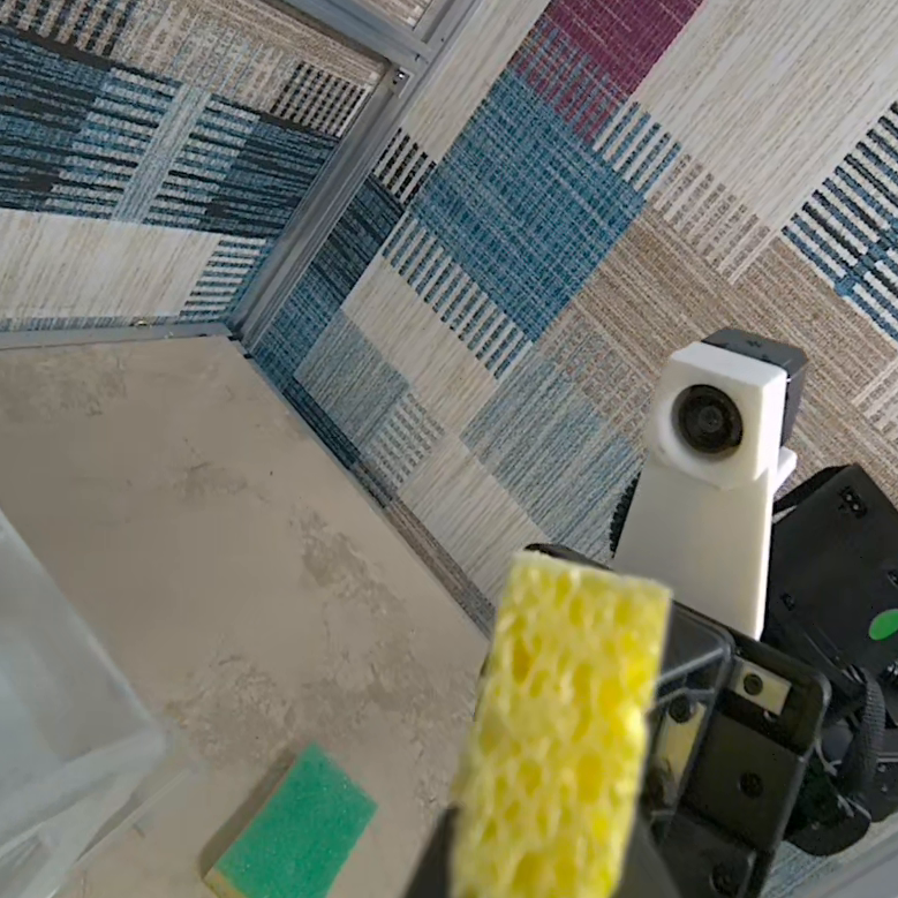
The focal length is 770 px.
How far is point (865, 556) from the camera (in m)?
0.284
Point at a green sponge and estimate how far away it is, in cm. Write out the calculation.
Location: (274, 875)
Edge pixels: (254, 817), (333, 879)
Size in the image = √((333 - 254)² + (879 - 817)²) = 100 px
Physical size ≈ 6.6 cm
Depth = focal length · physical size / size in the image = 770 · 6.6 / 100 = 50.8 cm
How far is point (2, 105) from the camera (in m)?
0.561
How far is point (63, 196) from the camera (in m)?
0.653
